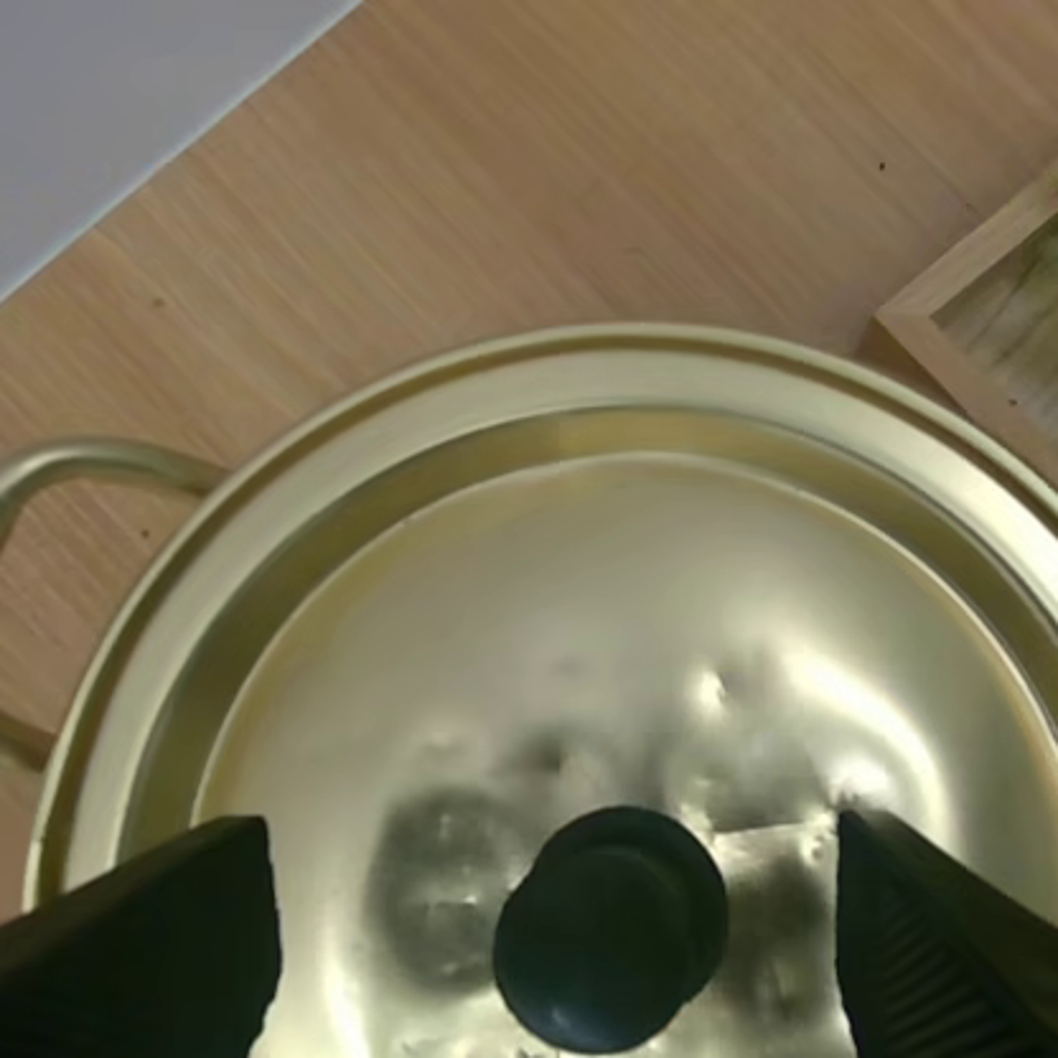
What's the actual width across the black knob located at (x=606, y=927)? -> The breadth of the black knob located at (x=606, y=927) is about 2.3 centimetres.
Can you tell me which is farther away, the lid located at (x=670, y=611) or the black knob located at (x=606, y=927)? -> Of the lid located at (x=670, y=611) and the black knob located at (x=606, y=927), the one sitting further away is the lid.
